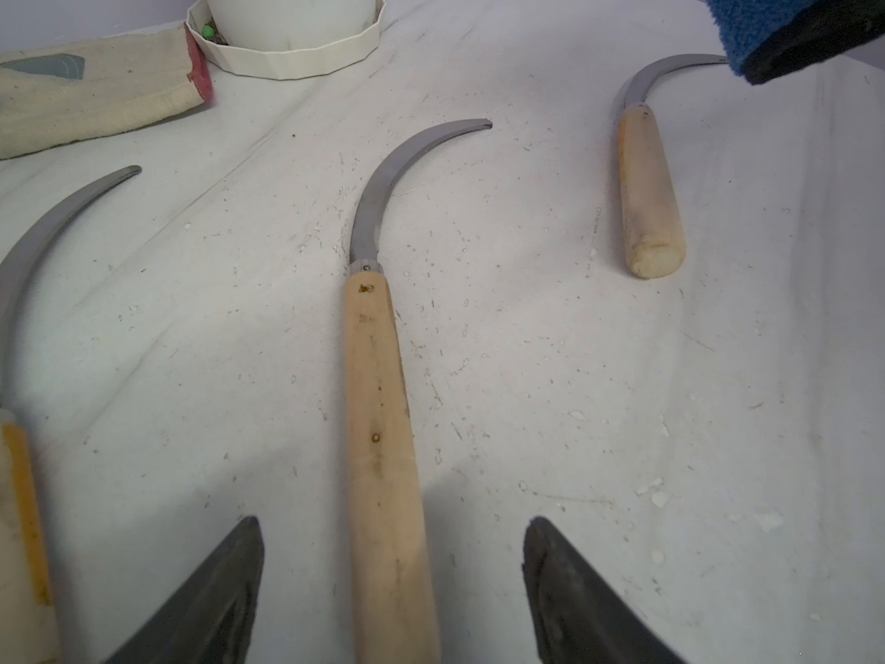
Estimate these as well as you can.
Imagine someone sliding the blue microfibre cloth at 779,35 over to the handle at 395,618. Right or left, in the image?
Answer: Left
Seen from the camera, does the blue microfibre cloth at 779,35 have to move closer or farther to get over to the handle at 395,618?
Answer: Closer
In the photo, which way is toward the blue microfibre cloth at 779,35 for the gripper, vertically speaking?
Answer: Up
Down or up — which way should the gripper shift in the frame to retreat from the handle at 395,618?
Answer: Up
